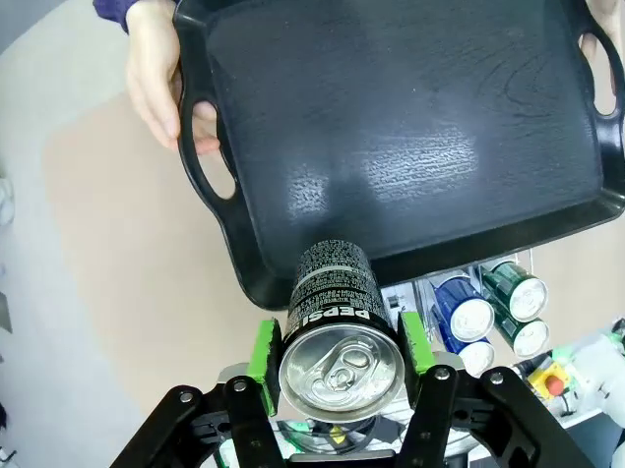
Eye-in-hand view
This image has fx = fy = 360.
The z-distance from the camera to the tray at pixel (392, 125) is 11.5 inches.
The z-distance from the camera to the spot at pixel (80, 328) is 61.3 inches.
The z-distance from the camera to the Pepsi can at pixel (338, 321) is 5.0 inches.
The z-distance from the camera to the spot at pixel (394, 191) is 12.0 inches.
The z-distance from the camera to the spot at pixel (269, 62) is 11.4 inches.
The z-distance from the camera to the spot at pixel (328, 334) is 5.1 inches.
